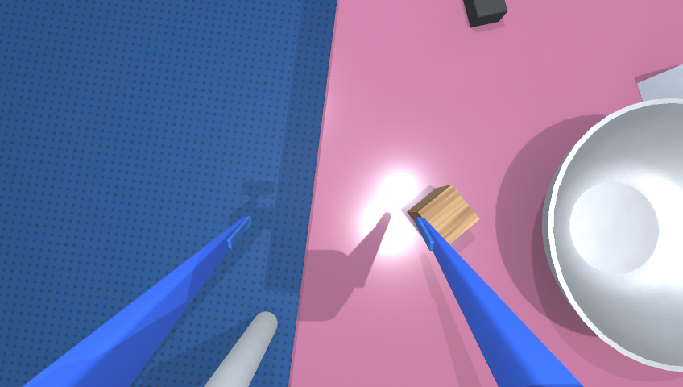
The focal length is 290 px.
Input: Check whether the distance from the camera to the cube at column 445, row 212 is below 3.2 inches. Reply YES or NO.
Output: NO.
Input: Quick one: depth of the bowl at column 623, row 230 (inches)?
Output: 8.3 inches.
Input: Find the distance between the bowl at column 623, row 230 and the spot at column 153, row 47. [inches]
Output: 56.6 inches.
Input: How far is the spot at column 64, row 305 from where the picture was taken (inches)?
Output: 41.7 inches.
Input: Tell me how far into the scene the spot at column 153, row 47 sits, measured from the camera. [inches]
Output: 44.3 inches.
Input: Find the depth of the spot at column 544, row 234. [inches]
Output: 6.9 inches.
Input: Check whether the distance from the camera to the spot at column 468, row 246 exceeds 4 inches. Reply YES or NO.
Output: YES.
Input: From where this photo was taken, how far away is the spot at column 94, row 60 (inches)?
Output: 43.9 inches.
